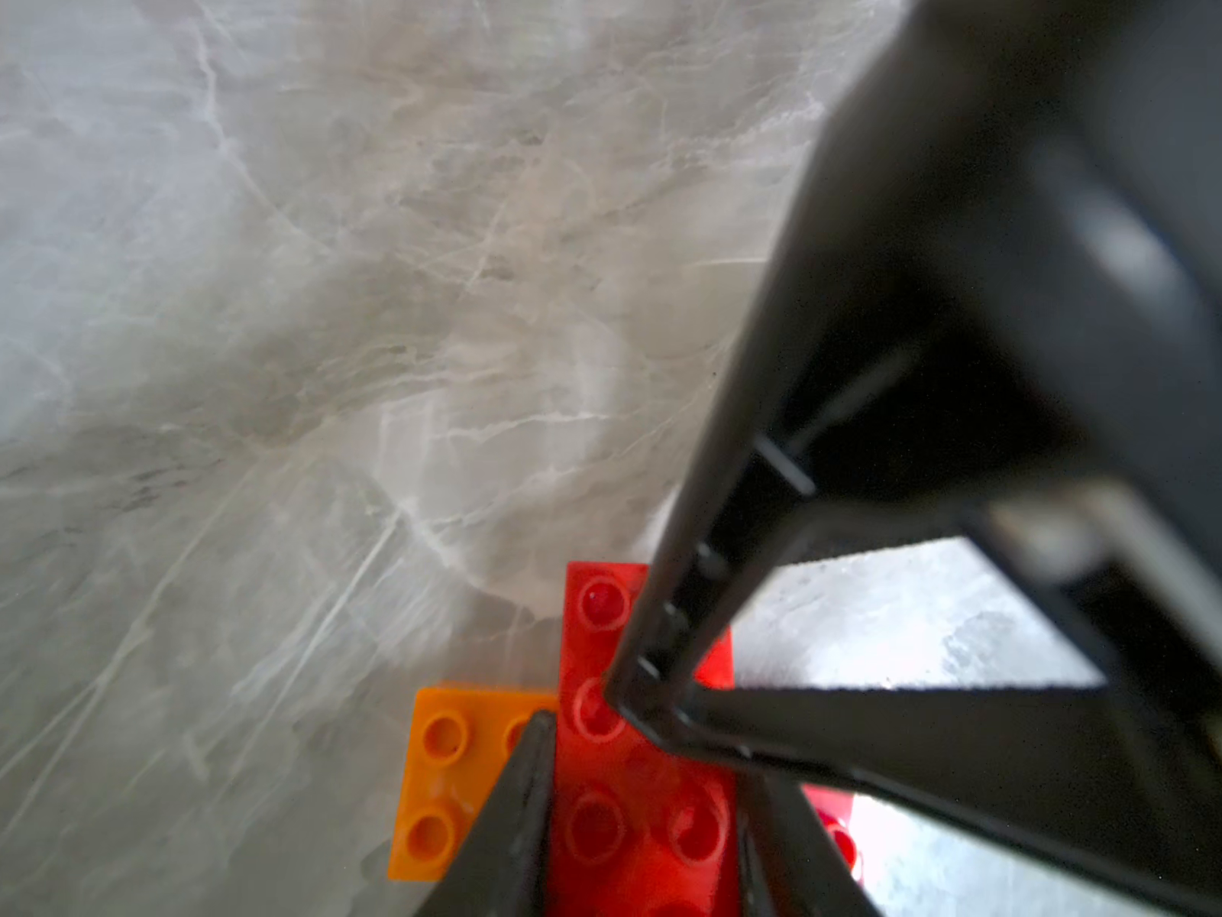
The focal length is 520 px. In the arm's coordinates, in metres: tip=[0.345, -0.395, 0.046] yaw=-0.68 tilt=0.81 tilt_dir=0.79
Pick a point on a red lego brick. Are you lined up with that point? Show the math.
Red lego brick: pixel (641, 845)
Where the gripper would land, going straight down: (641, 743)
Error right in the image ≈ -0.001 m
Error up in the image ≈ -0.011 m
Image right, in the arm's axes = (cos(yaw), sin(yaw)) = (cos(-0.68), sin(-0.68)) = (0.778, -0.629)
Image up, in the arm's axes = (-sin(yaw), cos(yaw)) = (0.629, 0.778)
Move = error right × image right + error up × image up = -0.001 × (0.778, -0.629) + (-0.011) × (0.629, 0.778) = (-0.008, -0.008) m
Goal = tip + move = (0.345, -0.395) + (-0.008, -0.008) = (0.337, -0.403) m
Length of the move = √((-0.008)² + (-0.008)²) = 0.011 m
Lined up (within 0.02 m)? 0.011 < 0.02, so yes
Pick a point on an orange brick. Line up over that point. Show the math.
Orange brick: pixel (469, 724)
Where the gripper would land, going straight down: (641, 743)
Error right in the image ≈ -0.034 m
Error up in the image ≈ 0.002 m
Image right, in the arm's axes = (cos(yaw), sin(yaw)) = (cos(-0.68), sin(-0.68)) = (0.778, -0.629)
Image up, in the arm's axes = (-sin(yaw), cos(yaw)) = (0.629, 0.778)
Move = error right × image right + error up × image up = -0.034 × (0.778, -0.629) + 0.002 × (0.629, 0.778) = (-0.025, 0.023) m
Goal = tip + move = (0.345, -0.395) + (-0.025, 0.023) = (0.320, -0.372) m
Length of the move = √((-0.025)² + 0.023²) = 0.034 m
Lined up before the move (within 0.02 m)? 0.034 ≥ 0.02, so no
